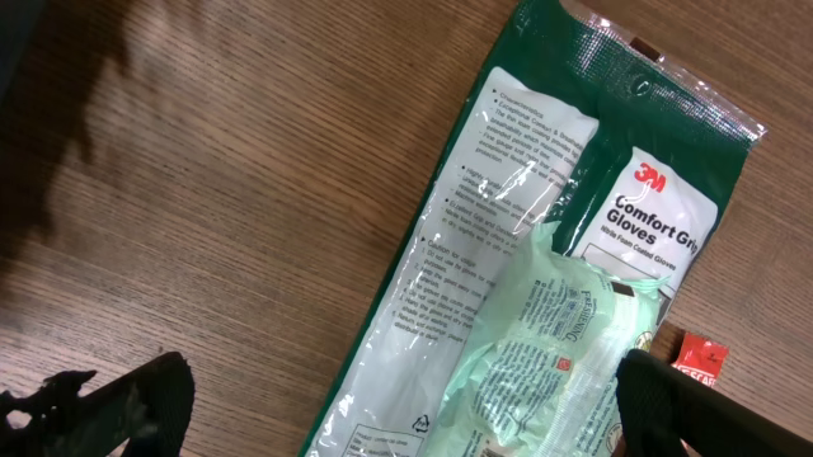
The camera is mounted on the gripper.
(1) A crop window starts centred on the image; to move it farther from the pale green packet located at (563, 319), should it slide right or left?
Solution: left
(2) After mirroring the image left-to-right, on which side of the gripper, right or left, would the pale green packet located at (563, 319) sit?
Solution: left
